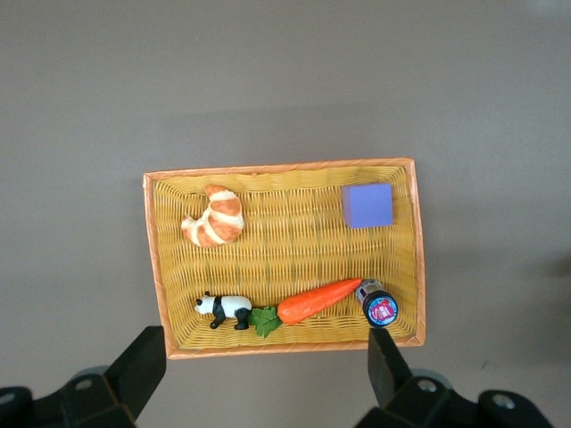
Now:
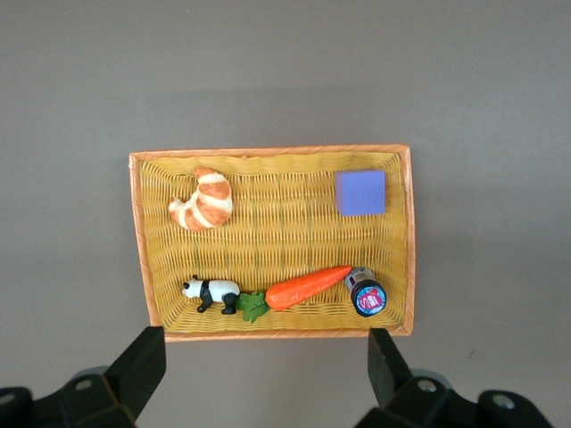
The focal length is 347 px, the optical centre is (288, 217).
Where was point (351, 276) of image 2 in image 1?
[361, 288]
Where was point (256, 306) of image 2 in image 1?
[268, 320]
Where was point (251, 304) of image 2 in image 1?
[263, 319]
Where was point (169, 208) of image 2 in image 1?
[181, 225]
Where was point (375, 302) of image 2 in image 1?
[386, 313]
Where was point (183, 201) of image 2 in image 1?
[195, 218]
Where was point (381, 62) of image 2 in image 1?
[382, 81]
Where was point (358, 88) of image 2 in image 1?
[361, 106]
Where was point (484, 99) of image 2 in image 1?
[483, 112]
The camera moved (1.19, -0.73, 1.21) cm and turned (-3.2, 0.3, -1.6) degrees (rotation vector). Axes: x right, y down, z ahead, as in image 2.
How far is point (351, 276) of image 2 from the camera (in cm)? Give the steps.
Match in image 1: (361, 288)
Lens distortion: small
With the camera's turn undone = (361, 288) rotated by (3.2, -0.3, 1.6) degrees = (357, 270)
Shift in x = 357 - 351 = 6 px, too small to triangulate
Depth ≈ 53.9 cm
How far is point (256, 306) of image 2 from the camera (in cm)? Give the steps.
Match in image 1: (268, 320)
Lens distortion: small
With the camera's turn undone = (268, 320) rotated by (3.2, -0.3, 1.6) degrees = (264, 299)
Shift in x = 264 - 256 = 8 px, too small to triangulate
Depth ≈ 53.7 cm
